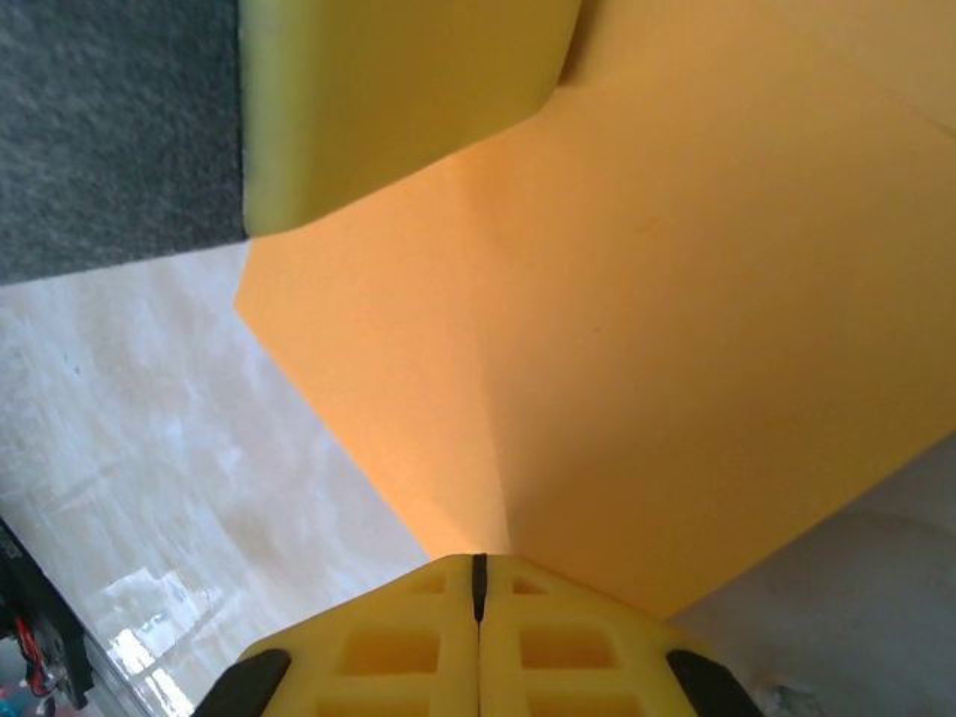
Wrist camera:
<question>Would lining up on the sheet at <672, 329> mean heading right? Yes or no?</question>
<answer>yes</answer>
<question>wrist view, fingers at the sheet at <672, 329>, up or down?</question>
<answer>up</answer>
